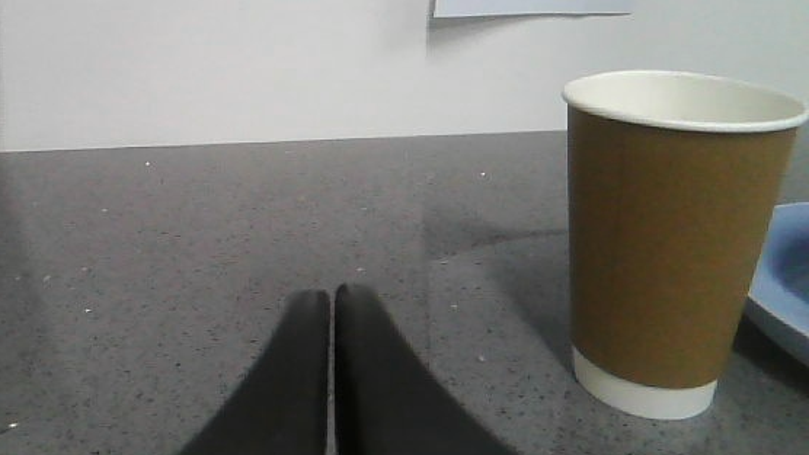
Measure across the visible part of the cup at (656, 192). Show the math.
True size ≈ 14.9 cm
Edges: (590, 392), (695, 75)
Size in pixels = √((695 − 590)² + (392 − 75)²) = 334 px
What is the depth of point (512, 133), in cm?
71.1
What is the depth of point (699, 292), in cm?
27.4
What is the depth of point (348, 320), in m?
0.100
